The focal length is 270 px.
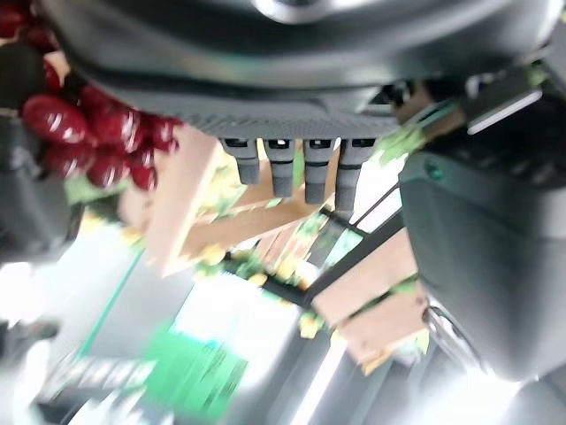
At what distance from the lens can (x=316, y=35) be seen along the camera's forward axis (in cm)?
4.3

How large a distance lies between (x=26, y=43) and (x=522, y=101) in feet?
0.701

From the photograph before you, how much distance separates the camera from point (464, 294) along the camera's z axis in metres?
0.097

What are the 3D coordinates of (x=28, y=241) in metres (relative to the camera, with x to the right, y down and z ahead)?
(-0.190, 0.014, 0.191)

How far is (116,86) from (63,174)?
0.472ft

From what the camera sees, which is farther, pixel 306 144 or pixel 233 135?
pixel 306 144

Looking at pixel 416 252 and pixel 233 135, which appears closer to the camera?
pixel 233 135

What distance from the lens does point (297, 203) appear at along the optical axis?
26.14 inches

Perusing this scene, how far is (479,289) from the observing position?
89 millimetres

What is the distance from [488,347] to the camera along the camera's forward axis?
0.108m

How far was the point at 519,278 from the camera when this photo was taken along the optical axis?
0.242 feet

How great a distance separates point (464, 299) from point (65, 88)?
22.1 centimetres

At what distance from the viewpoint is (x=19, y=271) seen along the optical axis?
0.776 feet

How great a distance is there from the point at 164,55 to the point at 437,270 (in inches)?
4.21

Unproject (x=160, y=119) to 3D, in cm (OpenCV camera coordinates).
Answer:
(-8.6, -6.5, 17.2)

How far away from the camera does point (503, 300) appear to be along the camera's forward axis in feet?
0.274

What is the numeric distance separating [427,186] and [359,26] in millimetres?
52

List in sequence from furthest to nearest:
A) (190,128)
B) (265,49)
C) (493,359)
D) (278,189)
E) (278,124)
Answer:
1. (190,128)
2. (278,189)
3. (493,359)
4. (278,124)
5. (265,49)

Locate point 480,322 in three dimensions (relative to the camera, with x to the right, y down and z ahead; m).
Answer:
(0.069, 0.037, 0.100)

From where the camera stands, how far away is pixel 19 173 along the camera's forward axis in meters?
0.151

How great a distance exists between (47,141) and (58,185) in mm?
40

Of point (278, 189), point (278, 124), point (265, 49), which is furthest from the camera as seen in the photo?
point (278, 189)

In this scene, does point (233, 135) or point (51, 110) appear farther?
point (51, 110)
